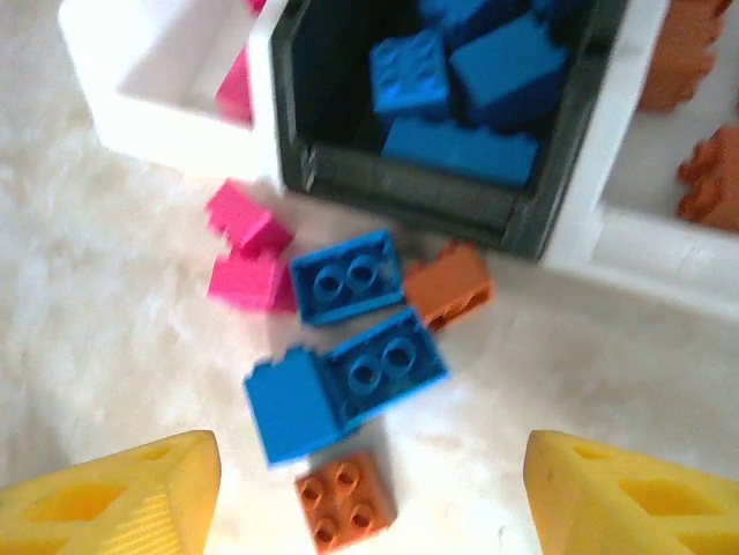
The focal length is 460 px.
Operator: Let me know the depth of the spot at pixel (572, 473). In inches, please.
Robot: roughly 2.9 inches
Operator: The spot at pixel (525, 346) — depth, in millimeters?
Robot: roughly 198 millimeters
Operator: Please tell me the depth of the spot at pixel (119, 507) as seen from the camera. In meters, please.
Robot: roughly 0.062 meters
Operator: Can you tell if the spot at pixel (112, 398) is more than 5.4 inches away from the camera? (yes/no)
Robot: yes
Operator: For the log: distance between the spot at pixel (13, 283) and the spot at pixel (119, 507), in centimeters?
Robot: roughly 29.3 centimeters
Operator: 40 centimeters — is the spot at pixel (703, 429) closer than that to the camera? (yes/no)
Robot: yes
